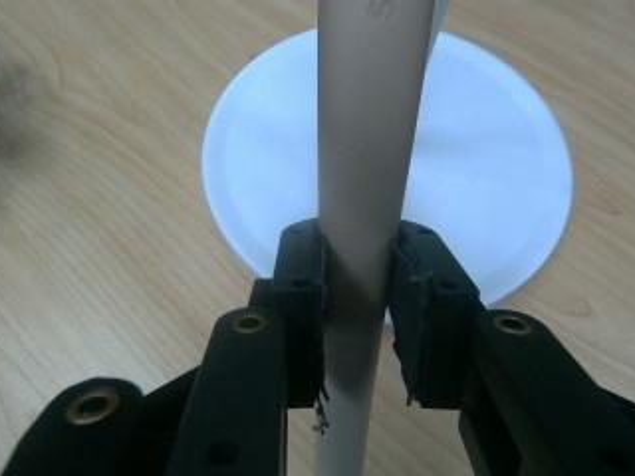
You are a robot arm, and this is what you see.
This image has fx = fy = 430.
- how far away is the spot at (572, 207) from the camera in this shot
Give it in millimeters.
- 245 millimeters
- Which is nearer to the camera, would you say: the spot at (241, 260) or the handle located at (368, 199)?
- the handle located at (368, 199)
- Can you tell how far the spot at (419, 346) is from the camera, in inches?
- 3.1 inches
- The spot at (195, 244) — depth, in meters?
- 0.235 meters
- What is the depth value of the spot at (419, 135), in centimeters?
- 25.6 centimeters
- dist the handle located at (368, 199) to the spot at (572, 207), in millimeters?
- 211 millimeters
